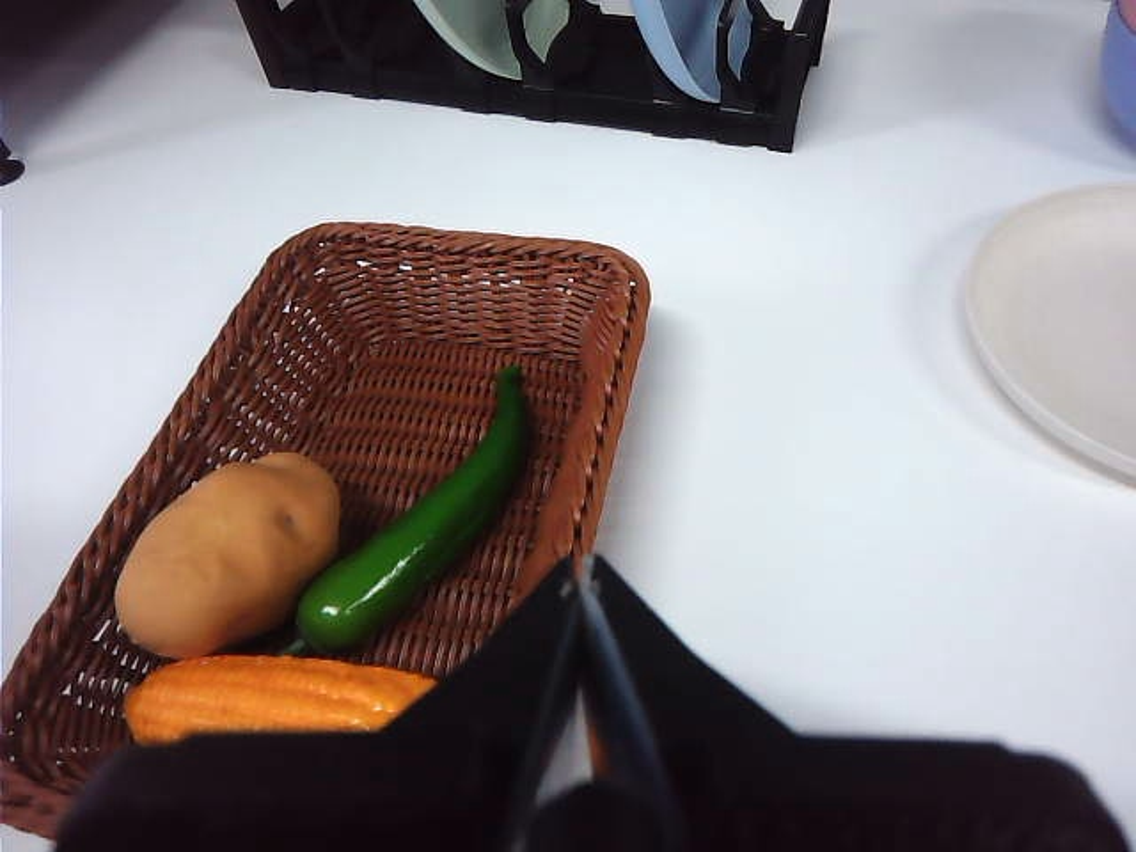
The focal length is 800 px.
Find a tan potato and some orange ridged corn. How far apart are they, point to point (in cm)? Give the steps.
Tan potato: pixel (219, 568), depth: about 29.1 cm
Orange ridged corn: pixel (226, 693), depth: about 28.4 cm
Gap in the image plane: about 4.3 cm
Depth gap = 29.1 - 28.4 = 0.7 cm
Distance = sqrt(gap in the image plane^2 + depth gap^2) = sqrt(4.3^2 + 0.7^2) = 4.4 cm
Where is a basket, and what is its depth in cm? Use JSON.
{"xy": [364, 345], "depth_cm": 43.9}
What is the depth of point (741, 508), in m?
0.375
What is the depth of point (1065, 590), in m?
0.338
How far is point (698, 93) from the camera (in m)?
0.518
